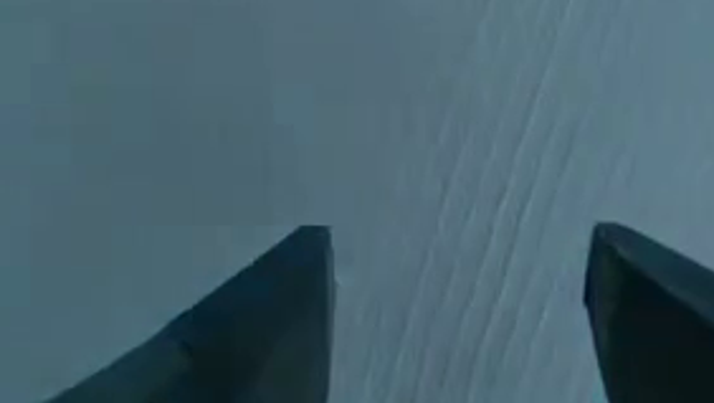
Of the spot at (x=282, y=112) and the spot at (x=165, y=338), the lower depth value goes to the spot at (x=165, y=338).
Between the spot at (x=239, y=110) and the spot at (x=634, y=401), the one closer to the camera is the spot at (x=634, y=401).
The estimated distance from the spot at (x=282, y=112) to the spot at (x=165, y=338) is 5.8 centimetres.
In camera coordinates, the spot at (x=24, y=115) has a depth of 11.7 centimetres.
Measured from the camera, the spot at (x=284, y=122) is 12.6 centimetres away.
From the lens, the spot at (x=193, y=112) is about 12.3 centimetres away.
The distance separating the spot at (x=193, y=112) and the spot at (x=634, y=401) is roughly 7.2 centimetres.
